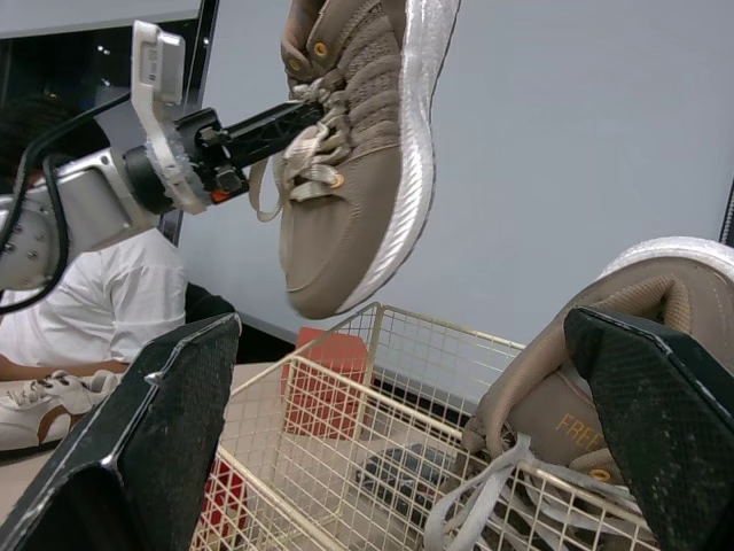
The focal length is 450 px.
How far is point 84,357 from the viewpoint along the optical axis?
2.886 feet

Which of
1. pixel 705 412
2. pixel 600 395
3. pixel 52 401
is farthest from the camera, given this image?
pixel 52 401

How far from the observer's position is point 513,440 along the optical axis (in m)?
0.19

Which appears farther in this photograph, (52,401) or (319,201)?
(52,401)

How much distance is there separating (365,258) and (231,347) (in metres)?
0.14

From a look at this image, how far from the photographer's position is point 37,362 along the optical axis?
34.57 inches

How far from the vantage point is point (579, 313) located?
9.4cm

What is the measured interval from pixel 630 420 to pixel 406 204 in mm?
145

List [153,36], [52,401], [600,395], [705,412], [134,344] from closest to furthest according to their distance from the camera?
[705,412]
[600,395]
[153,36]
[52,401]
[134,344]

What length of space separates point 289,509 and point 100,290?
2.754 feet

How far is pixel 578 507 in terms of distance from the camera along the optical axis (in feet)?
0.59

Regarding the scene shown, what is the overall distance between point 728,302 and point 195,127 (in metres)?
0.28

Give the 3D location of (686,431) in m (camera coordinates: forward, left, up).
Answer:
(0.065, -0.048, -0.022)

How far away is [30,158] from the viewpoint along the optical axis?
0.27 meters

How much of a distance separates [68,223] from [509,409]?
0.27m

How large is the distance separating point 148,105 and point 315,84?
93 millimetres

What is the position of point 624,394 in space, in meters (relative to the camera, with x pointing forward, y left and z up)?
(0.080, -0.047, -0.021)

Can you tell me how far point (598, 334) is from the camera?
89mm

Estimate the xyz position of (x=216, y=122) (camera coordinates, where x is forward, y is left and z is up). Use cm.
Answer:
(27.8, 9.3, 9.8)

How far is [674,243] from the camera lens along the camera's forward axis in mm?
177

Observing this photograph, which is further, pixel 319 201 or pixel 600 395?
pixel 319 201

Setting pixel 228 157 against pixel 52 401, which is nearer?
pixel 228 157

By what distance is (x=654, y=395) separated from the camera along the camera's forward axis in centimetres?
7.2
